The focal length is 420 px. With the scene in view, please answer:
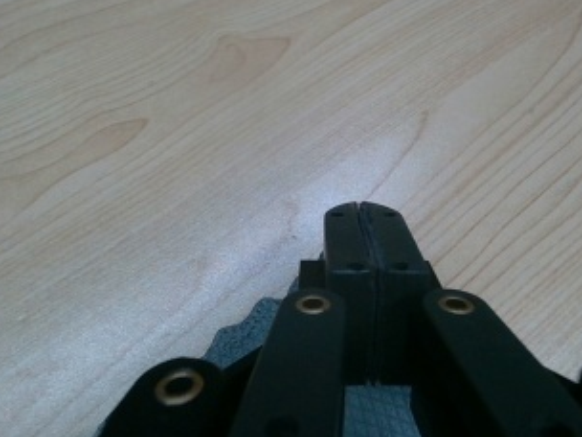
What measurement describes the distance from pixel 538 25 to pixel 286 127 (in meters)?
0.131

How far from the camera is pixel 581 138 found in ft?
0.498

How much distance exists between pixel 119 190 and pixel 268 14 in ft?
0.326

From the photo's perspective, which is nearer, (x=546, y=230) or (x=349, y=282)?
(x=349, y=282)

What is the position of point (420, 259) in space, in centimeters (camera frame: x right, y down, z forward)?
(2.7, 0.8, 8.4)

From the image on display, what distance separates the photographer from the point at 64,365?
11.4 cm

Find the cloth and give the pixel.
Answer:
(242, 334)

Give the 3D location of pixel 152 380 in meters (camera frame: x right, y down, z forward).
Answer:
(-0.020, 0.023, 0.062)

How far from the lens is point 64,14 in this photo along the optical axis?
17.4 centimetres

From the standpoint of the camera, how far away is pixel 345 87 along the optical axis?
160 millimetres

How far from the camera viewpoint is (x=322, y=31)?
0.571 feet

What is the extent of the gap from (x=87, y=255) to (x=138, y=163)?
0.113 ft

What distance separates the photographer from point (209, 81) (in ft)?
0.523

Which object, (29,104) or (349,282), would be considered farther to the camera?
(29,104)

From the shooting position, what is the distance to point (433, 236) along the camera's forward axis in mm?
132

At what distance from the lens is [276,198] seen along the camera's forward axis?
0.451 feet

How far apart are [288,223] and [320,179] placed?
0.066 feet

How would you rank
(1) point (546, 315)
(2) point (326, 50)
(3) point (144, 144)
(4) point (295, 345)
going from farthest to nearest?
(2) point (326, 50) → (3) point (144, 144) → (1) point (546, 315) → (4) point (295, 345)
